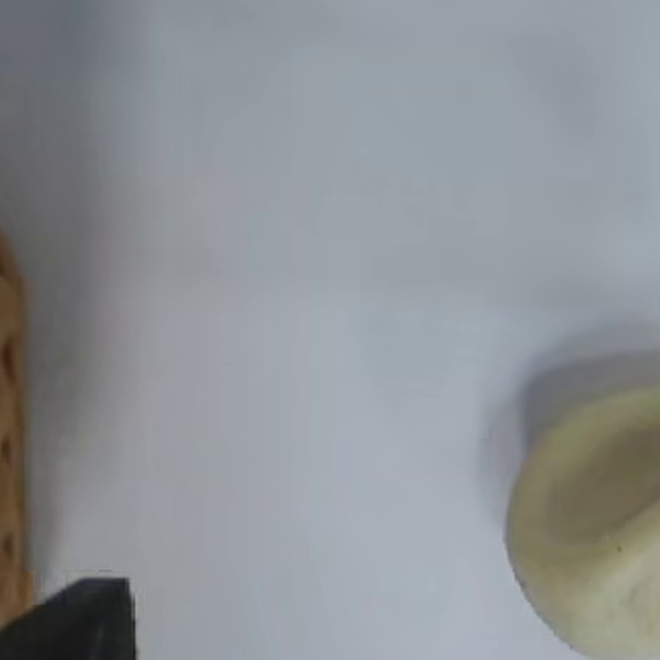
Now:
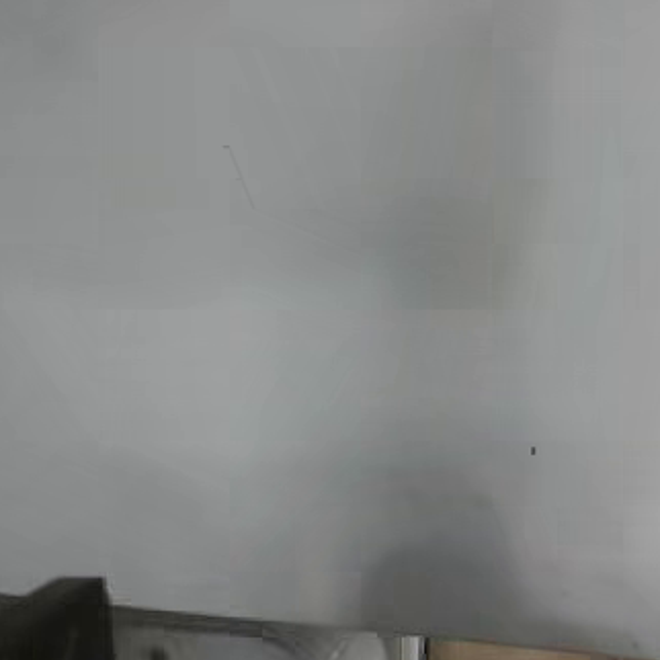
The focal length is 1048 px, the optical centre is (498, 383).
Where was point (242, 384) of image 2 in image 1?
out of view
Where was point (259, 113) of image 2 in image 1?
out of view
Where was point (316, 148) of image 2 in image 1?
out of view
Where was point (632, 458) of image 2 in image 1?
out of view
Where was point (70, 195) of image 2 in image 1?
out of view
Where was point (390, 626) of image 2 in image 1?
out of view
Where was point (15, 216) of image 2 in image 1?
out of view
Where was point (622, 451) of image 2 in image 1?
out of view
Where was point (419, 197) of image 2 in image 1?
out of view
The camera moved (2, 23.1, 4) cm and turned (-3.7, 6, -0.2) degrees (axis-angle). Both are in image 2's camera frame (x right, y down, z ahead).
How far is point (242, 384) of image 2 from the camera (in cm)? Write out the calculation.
Same point in image 1: out of view, so can't triangulate
Depth by eye ≈ 23.8 cm
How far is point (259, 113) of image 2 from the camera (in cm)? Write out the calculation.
Same point in image 1: out of view, so can't triangulate
Depth by eye ≈ 22.7 cm
